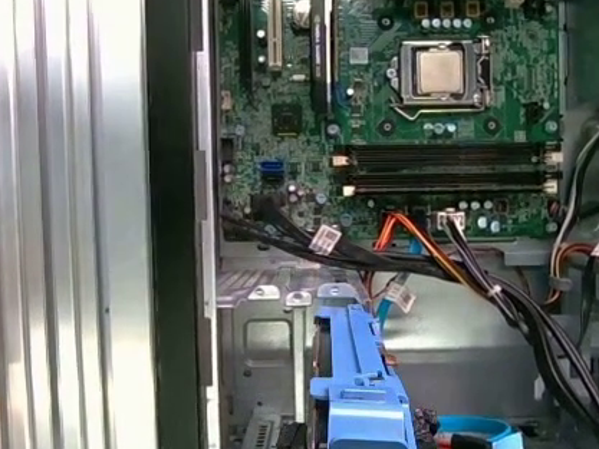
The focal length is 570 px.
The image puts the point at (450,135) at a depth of 15.8 inches.
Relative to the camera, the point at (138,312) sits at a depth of 17.0 inches.
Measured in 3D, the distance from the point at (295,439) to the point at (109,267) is 12.9 inches.
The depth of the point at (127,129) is 16.8 inches.
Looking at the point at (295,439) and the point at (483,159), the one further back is the point at (483,159).
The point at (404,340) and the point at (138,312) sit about 7.9 inches from each other.
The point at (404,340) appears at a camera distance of 16.8 inches.
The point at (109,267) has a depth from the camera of 17.0 inches.
